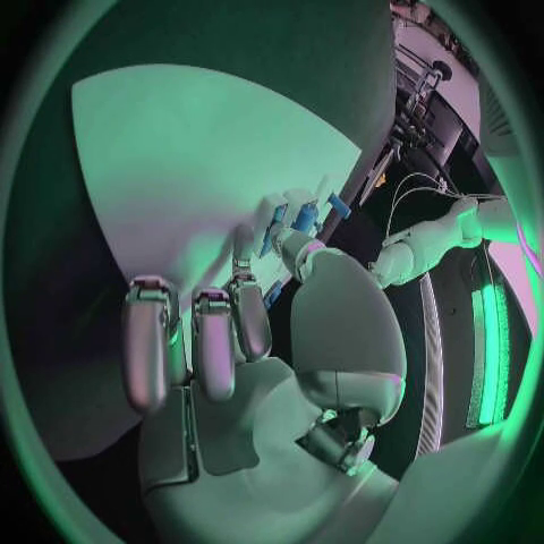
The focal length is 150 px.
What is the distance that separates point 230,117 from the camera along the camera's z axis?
6.2cm

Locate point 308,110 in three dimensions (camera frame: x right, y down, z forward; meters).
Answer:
(0.032, -0.103, 0.094)

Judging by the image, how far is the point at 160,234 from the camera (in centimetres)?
7.2

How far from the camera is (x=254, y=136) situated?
0.263 ft

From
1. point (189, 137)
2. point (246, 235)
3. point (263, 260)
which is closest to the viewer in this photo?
point (189, 137)

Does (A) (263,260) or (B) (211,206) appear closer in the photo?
(B) (211,206)

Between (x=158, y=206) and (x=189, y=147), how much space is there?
0.03 m

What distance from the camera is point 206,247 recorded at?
0.362ft

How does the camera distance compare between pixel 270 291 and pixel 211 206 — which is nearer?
pixel 211 206

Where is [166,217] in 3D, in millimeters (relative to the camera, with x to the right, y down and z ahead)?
(-55, -23, 69)

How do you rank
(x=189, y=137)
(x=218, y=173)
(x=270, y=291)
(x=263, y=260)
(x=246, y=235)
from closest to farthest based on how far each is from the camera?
(x=189, y=137) → (x=218, y=173) → (x=246, y=235) → (x=263, y=260) → (x=270, y=291)

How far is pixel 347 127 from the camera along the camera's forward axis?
0.15 meters

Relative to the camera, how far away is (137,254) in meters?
0.07

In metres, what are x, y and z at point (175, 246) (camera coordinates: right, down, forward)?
(-0.059, -0.012, 0.085)

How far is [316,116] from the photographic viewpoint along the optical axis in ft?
0.34

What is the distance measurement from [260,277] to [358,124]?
0.26 m

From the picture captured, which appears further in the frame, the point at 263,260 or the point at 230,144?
the point at 263,260

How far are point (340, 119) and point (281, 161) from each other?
0.327 feet

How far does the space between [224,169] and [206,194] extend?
0.02m

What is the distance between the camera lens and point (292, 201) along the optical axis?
0.14 metres

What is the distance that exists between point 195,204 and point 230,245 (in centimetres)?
5.5

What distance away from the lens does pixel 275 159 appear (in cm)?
10.7

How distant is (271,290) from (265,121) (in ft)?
1.01
